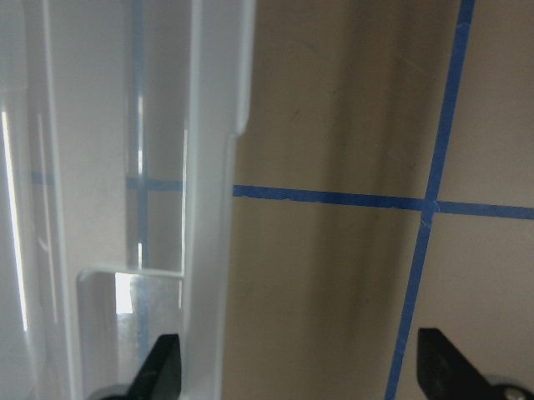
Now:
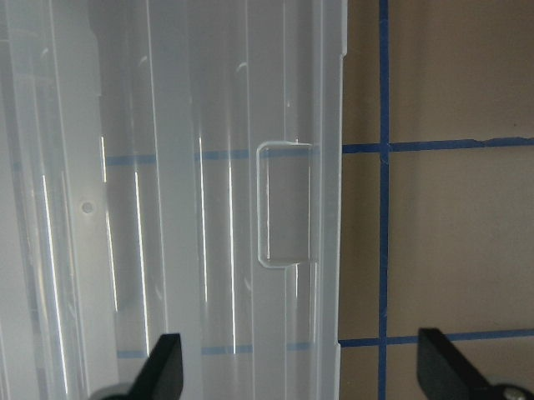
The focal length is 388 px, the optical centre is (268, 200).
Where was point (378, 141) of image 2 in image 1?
[422, 196]
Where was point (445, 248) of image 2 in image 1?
[484, 339]
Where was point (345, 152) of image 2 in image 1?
[371, 204]
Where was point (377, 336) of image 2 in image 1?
out of view
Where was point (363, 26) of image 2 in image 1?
[431, 32]
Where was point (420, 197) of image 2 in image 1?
[464, 274]
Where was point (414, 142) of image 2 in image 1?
[471, 204]
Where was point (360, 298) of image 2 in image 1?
[363, 382]
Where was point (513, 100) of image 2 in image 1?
out of view
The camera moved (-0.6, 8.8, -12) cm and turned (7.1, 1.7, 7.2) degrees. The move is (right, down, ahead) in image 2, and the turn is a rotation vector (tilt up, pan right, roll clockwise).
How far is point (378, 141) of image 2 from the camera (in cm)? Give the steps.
In image 1: (422, 196)
Lens distortion: small
With the camera's turn undone = (422, 196) rotated by (-7.1, -1.7, -7.2) degrees = (411, 225)
Shift in y = 225 - 141 = 84 px
Pixels from centre = 225 - 200 = 25 px
Depth = (focal length * move down - pixels from centre * move ahead) / shift = (388 * 8.8 - 25 * (-12)) / 84 = (3414.4 - (-300)) / 84 = 3714.4 / 84 = 44.2 cm
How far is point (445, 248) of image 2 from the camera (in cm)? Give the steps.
In image 1: (484, 339)
Lens distortion: small
With the camera's turn undone = (484, 339) rotated by (-7.1, -1.7, -7.2) degrees = (499, 364)
Shift in y = 364 - 248 = 116 px
Pixels from centre = 364 - 200 = 164 px
Depth = (focal length * move down - pixels from centre * move ahead) / shift = (388 * 8.8 - 164 * (-12)) / 116 = (3414.4 - (-1968)) / 116 = 5382.4 / 116 = 46.4 cm
